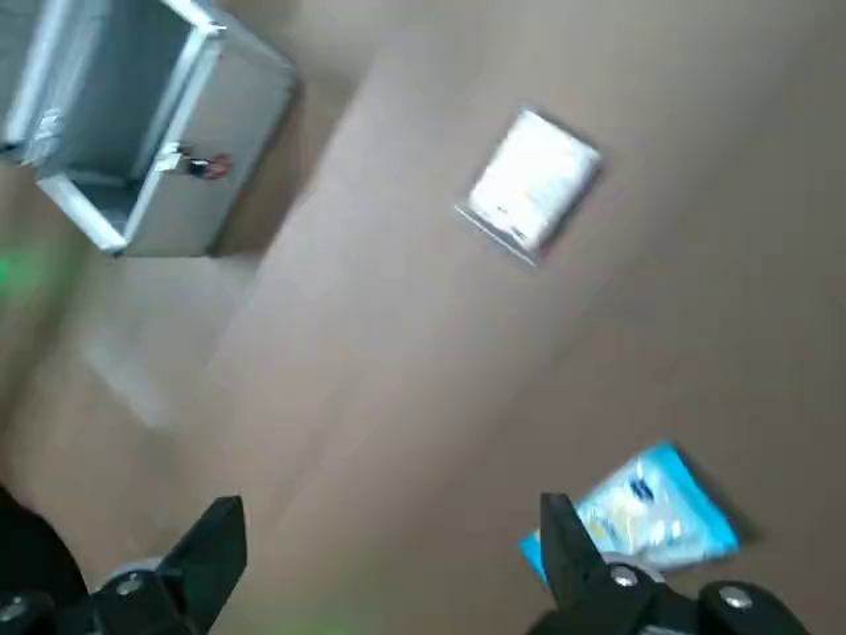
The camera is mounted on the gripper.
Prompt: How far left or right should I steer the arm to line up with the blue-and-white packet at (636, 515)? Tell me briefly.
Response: 196 mm to the right.

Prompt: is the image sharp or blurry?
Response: It's fairly blurry and soft, with little fine detail readable.

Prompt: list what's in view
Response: An open silver case, a flat silvery-white rectangular item, a blue and white packet and black gripper fingers, over a brownish surface.

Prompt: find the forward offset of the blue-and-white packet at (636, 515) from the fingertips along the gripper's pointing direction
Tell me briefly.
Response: About 283 mm.

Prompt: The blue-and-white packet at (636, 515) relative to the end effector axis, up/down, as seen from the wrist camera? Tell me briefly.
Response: Approximately 153 mm down.

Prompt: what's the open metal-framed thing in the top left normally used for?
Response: It looks like a hard case or box, normally used for storing or carrying things.

